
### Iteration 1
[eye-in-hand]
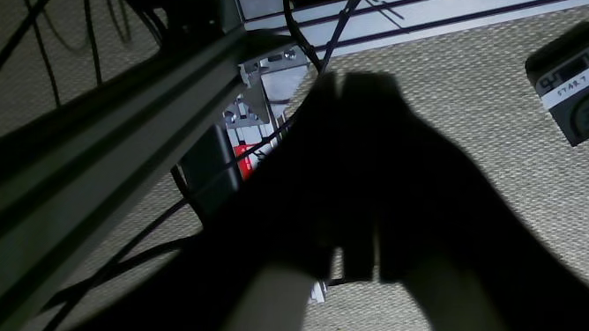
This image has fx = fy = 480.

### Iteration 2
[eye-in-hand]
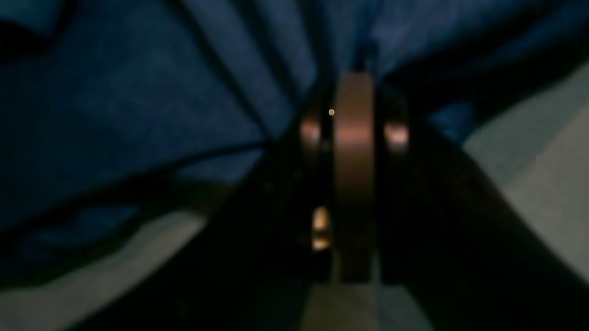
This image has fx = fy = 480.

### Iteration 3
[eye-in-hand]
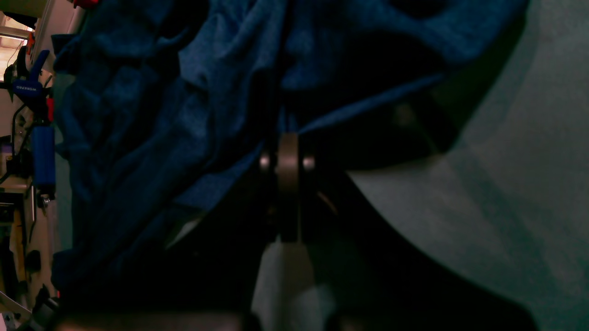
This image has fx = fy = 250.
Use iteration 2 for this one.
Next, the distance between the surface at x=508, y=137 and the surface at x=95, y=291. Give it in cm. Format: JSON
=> {"answer_cm": 16.2}
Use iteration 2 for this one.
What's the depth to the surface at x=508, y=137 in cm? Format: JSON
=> {"answer_cm": 13.1}
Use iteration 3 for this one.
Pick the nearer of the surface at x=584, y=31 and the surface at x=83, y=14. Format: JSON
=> {"answer": "surface at x=584, y=31"}
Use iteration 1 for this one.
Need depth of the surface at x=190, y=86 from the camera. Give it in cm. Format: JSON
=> {"answer_cm": 41.7}
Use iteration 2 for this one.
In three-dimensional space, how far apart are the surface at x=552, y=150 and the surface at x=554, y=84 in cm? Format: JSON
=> {"answer_cm": 1.9}
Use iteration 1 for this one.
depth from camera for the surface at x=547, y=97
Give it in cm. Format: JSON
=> {"answer_cm": 56.0}
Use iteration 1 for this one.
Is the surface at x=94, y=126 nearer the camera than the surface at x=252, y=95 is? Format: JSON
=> {"answer": true}
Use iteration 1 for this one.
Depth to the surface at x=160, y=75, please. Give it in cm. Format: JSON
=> {"answer_cm": 38.9}
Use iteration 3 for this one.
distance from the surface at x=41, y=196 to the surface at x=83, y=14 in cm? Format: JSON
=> {"answer_cm": 36.7}
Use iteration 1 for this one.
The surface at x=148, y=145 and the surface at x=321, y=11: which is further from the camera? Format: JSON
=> {"answer": "surface at x=321, y=11"}
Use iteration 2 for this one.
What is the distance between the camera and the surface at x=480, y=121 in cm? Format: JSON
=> {"answer_cm": 13.2}
